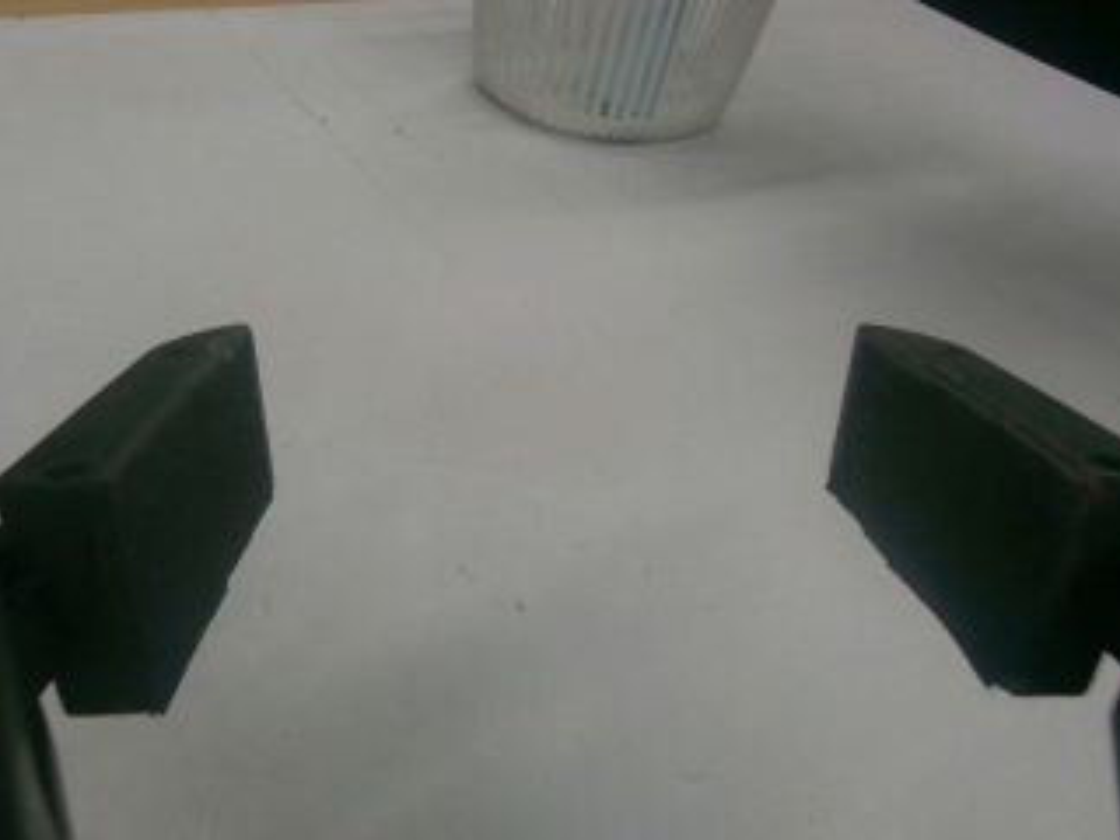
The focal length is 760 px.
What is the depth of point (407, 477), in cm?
18.4
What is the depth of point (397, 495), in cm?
18.1
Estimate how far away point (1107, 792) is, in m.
0.16
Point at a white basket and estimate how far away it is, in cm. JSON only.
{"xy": [614, 68], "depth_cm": 30.4}
